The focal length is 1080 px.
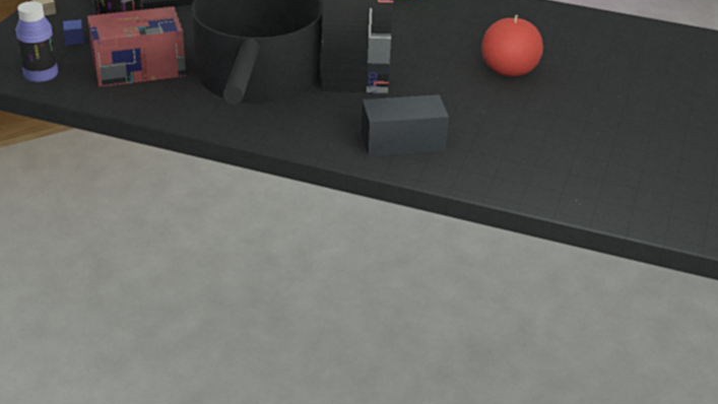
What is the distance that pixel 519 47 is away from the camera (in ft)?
4.633

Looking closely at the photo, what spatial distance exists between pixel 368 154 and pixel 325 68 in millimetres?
159

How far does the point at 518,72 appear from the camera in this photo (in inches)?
56.49

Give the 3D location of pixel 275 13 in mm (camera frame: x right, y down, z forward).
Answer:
(-115, -260, 1489)

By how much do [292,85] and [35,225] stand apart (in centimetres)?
123.3

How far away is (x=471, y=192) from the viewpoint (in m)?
1.250

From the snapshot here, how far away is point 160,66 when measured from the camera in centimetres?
141.6

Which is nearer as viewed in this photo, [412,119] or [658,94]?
[412,119]

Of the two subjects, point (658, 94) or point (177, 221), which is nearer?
point (658, 94)

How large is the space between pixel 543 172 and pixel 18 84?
683mm

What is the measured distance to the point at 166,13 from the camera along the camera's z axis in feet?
4.686

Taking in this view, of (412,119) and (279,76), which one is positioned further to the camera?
(279,76)

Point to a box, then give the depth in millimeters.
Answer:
[356, 24], 1357 millimeters

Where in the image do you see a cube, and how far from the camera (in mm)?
(73, 32), 1483 mm

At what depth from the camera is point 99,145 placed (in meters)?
2.683

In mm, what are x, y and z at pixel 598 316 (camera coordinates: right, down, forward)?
(496, 237, 2248)

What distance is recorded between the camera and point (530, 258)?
7.841ft

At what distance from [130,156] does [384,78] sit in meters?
1.379

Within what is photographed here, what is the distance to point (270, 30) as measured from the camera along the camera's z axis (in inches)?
59.27

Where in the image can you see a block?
(47, 4)
